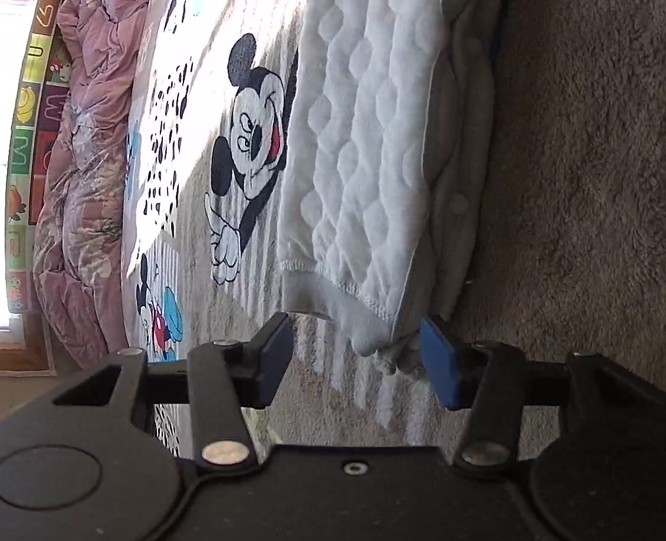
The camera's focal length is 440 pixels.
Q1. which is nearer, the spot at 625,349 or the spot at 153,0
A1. The nearer one is the spot at 625,349.

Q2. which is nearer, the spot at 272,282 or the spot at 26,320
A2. The nearer one is the spot at 272,282.

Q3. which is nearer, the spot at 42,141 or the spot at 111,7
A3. The nearer one is the spot at 111,7.

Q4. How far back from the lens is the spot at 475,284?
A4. I'd say 17.3 cm.

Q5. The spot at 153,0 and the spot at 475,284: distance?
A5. They're about 120.3 cm apart.

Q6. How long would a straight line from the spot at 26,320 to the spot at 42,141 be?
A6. roughly 64.9 cm

